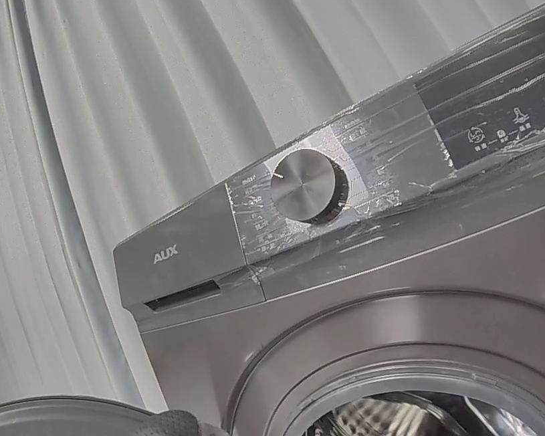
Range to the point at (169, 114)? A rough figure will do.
About 94 cm from the camera.
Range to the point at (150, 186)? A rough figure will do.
About 97 cm from the camera.
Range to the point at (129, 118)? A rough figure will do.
About 94 cm from the camera.
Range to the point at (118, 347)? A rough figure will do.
About 108 cm from the camera.
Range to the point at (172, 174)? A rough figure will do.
About 89 cm from the camera.
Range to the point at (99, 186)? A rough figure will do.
About 104 cm from the camera.
